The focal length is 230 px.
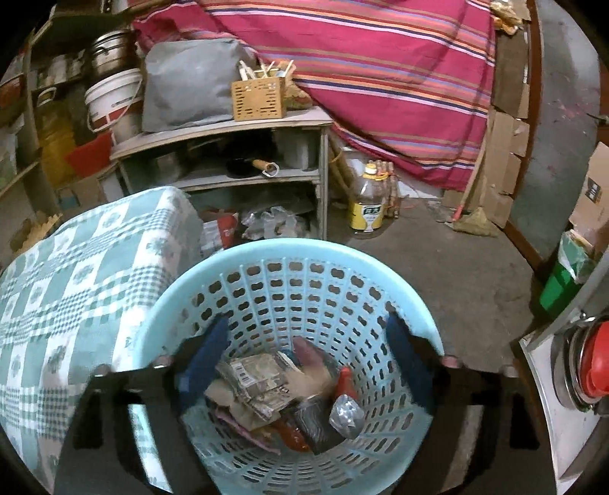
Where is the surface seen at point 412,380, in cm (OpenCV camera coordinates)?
(4.4, 5.3, 7.7)

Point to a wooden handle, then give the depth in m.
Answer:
[263,166], 0.586 m

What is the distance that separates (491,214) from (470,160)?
0.364 meters

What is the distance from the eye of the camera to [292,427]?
273 millimetres

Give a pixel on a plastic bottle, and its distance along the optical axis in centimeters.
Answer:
(369,205), 95.1 centimeters

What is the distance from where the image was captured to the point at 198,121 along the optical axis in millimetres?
641

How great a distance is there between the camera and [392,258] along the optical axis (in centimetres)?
96.7

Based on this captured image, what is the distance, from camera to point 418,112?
870mm

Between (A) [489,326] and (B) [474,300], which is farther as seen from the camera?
(B) [474,300]

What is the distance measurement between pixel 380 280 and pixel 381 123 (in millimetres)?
961

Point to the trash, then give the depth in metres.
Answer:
[277,396], 0.258 metres

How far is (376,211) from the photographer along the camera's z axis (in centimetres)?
97.0

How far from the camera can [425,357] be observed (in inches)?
2.94

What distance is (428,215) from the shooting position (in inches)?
48.09

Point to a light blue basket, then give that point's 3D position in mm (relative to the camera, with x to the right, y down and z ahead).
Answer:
(289, 262), at (-18, 13, 255)

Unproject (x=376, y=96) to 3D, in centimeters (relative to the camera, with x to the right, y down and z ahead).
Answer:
(30.9, -66.5, 82.5)

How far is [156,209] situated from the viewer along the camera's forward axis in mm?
353

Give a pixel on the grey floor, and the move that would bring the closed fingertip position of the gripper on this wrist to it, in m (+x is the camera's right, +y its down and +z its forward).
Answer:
(448,266), offset (0.646, 0.039, 0.788)

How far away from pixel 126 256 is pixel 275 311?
228mm

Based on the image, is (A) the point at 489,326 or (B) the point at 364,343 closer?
(B) the point at 364,343

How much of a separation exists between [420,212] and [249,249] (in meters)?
1.266

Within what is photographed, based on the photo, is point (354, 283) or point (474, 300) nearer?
point (354, 283)
